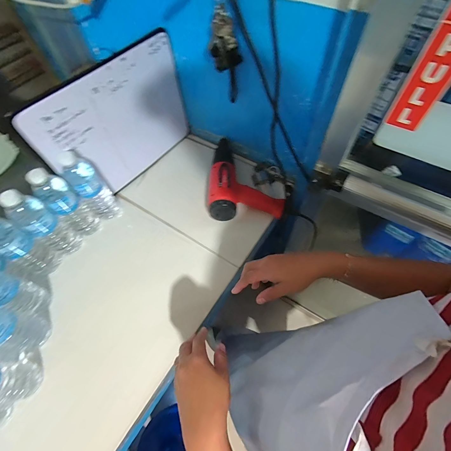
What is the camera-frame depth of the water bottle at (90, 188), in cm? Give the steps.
Edges: (62, 152), (115, 217)
Real span parallel to the image plane: about 19.9 cm
Span in the image = sqrt((115 - 62)^2 + (217 - 152)^2) = 84 px
Focal length: about 250 px
Depth = focal length * real span / span in the image = 250 * 19.9 / 84 = 59.2 cm
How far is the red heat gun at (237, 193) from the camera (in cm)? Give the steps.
Edges: (215, 149), (280, 217)
Real span parallel to the image plane: about 25.6 cm
Span in the image = sqrt((280 - 215)^2 + (217 - 149)^2) = 94 px
Depth = focal length * real span / span in the image = 250 * 25.6 / 94 = 68.1 cm
